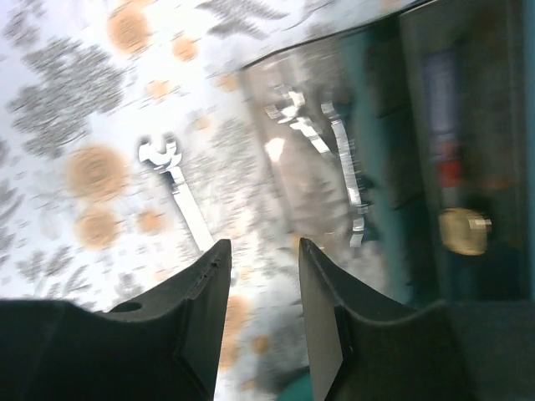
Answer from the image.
Fingertips: closer than 10 centimetres to the silver open-ended wrench near (164, 163)? -> nope
Fingertips: closer than 10 centimetres to the brass knob near (465, 229)? -> nope
Fingertips: closer than 13 centimetres to the teal cloth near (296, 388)? -> nope
